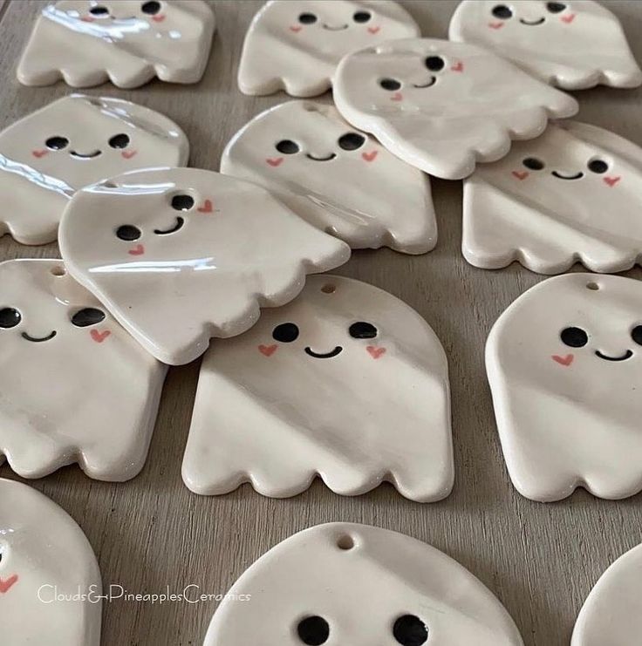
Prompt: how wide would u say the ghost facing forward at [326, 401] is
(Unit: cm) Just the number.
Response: 6.6

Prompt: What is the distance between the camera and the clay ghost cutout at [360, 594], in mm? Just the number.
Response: 307

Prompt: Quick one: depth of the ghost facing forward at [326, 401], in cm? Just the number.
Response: 34.3

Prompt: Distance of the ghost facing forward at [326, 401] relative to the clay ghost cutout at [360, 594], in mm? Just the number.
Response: 56

